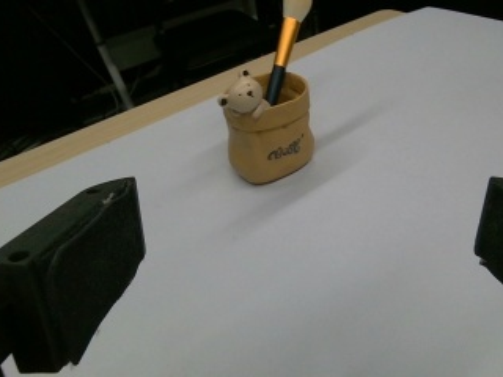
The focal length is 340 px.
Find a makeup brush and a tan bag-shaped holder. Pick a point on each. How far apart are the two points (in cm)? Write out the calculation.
Makeup brush: at (296, 18), depth ≈ 28.1 cm
Tan bag-shaped holder: at (271, 140), depth ≈ 29.1 cm
Gap across the image ≈ 10.3 cm
Depth gap = 29.1 − 28.1 = 1.0 cm
Distance = √(gap across the image² + depth gap²) = √(10.3² + 1.0²) = 10.3 cm
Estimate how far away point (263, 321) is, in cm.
22.3
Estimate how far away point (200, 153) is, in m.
0.367
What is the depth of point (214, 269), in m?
0.256
